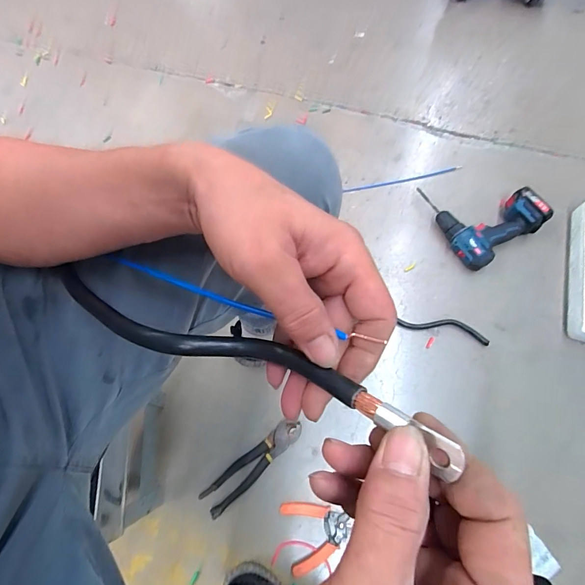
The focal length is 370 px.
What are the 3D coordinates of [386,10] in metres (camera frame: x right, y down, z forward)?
(0.337, -1.011, 1.316)

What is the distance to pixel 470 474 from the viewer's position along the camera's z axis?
0.148 metres

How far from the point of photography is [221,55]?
1.256 meters

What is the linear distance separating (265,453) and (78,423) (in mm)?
400

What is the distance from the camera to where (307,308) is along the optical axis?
0.623 feet

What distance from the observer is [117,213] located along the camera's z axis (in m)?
0.249

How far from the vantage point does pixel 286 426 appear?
2.333 ft

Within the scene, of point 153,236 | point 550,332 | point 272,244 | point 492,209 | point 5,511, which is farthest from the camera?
point 492,209

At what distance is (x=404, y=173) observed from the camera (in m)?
0.917

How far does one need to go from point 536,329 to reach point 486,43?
0.880 m

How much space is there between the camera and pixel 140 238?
0.877 ft

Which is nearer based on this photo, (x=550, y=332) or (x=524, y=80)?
(x=550, y=332)

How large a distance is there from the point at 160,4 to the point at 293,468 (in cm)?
150.7

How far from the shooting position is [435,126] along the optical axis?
97.8 centimetres

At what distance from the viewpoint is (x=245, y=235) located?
0.600 feet

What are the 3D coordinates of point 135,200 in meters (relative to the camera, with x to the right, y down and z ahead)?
(-0.104, -0.061, 0.242)

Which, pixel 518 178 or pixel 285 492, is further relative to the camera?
pixel 518 178

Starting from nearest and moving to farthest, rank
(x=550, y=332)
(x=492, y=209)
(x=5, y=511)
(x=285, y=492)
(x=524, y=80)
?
(x=5, y=511)
(x=285, y=492)
(x=550, y=332)
(x=492, y=209)
(x=524, y=80)

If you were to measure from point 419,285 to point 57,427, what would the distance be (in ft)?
2.316

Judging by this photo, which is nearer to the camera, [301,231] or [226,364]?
[301,231]

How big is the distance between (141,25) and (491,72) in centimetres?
114.1

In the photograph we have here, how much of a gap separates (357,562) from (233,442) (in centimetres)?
63.0

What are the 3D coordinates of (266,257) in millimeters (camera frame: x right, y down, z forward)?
(-13, -17, 178)
